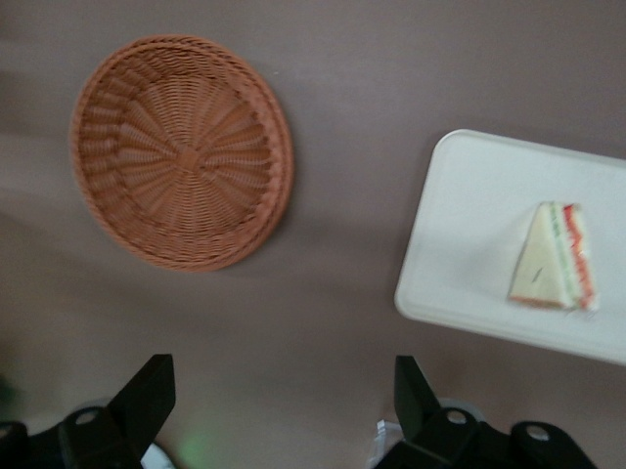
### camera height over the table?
Approx. 20.6 inches

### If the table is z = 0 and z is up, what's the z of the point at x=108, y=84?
Approx. 1.8 inches

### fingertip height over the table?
Approx. 14.9 inches

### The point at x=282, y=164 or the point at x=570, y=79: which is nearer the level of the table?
The point at x=570, y=79

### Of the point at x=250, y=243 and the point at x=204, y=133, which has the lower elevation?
The point at x=204, y=133

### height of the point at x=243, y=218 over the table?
Approx. 0.6 inches

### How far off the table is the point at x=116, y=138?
Approx. 0.6 inches

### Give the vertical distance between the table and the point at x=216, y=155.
Approx. 0.6 inches

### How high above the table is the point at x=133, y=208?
Approx. 0.6 inches

